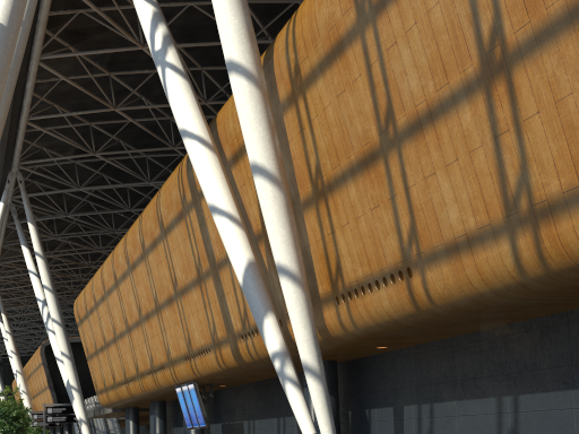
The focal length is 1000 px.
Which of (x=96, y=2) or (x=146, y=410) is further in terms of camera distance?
(x=146, y=410)

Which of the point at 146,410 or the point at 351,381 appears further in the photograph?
the point at 146,410

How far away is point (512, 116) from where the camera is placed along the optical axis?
11.1 m

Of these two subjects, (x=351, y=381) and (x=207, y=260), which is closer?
(x=351, y=381)

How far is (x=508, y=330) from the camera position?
15.1m

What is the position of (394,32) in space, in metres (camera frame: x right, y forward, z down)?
(1.28, 13.01, -2.28)

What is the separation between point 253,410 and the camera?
27.3 metres

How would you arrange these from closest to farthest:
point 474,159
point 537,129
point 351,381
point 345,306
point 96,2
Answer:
point 537,129 → point 474,159 → point 345,306 → point 351,381 → point 96,2

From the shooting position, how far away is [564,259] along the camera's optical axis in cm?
1085

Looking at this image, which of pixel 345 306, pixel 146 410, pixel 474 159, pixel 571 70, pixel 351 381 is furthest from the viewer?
pixel 146 410

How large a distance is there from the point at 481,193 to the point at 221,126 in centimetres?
897

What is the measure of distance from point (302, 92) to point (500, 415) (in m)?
5.80

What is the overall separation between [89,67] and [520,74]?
1314 inches

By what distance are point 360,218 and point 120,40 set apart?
2698 cm

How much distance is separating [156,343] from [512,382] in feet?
54.8

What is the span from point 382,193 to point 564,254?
3805mm

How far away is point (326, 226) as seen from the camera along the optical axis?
16223mm

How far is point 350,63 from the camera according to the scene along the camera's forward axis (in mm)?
14287

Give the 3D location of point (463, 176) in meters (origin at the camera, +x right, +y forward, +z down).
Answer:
(2.03, 12.22, -0.45)

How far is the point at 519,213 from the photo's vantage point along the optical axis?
11323mm

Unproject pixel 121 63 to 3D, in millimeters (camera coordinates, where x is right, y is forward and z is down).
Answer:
(-7085, 42436, -6420)

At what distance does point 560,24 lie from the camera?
1012 centimetres

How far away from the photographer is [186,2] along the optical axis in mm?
36714
